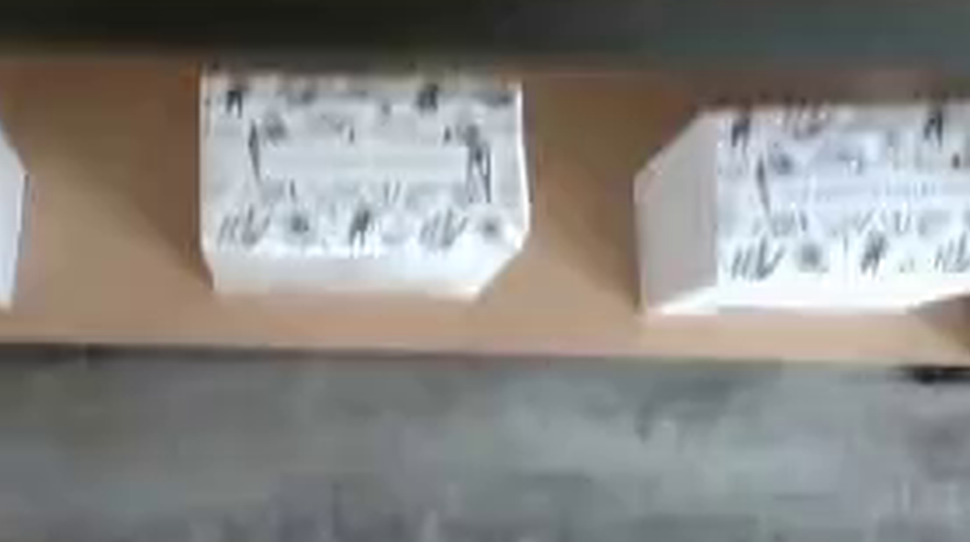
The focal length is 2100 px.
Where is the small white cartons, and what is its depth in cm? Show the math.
Position in the image: (362, 187)
Endpoints: (199, 182), (528, 188)
Span in the image = √((528 − 199)² + (188 − 182)²) = 329 px
Real span ≈ 12.4 cm
Distance from the camera = focal length × real span / span in the image = 2100 × 12.4 / 329 = 79.1 cm
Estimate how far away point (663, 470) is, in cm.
102.6
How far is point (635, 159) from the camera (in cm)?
97.4
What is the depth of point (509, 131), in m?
0.795
